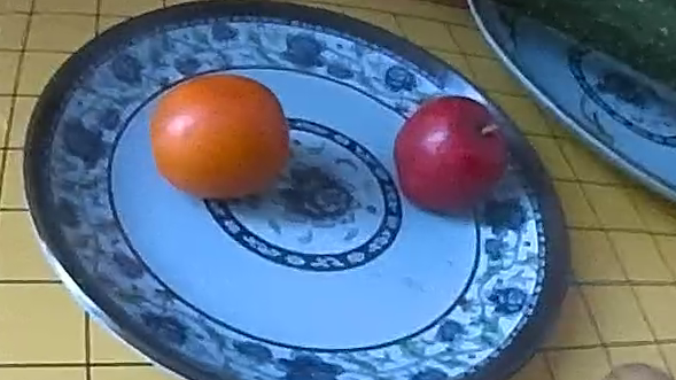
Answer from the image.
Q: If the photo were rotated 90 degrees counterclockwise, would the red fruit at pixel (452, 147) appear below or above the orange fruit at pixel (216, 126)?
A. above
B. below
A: A
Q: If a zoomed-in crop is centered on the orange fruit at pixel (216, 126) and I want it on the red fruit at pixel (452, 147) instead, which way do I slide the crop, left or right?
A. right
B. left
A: A
